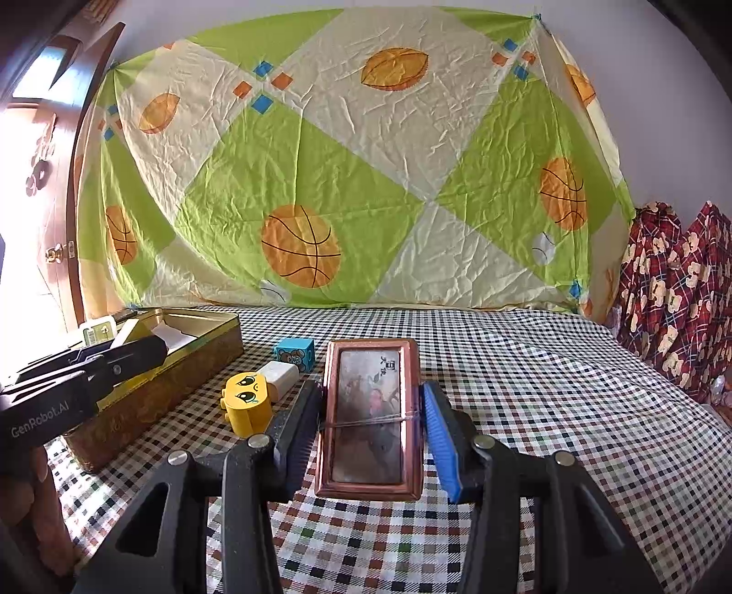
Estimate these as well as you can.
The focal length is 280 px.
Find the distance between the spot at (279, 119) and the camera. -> I'd estimate 43 cm.
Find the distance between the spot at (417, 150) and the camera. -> I'd estimate 45 cm.
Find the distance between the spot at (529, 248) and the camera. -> I'd estimate 48 cm.
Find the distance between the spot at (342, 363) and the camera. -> I'd estimate 12 cm.
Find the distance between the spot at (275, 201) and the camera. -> I'd estimate 48 cm.
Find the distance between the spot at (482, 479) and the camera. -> I'd estimate 6 cm.
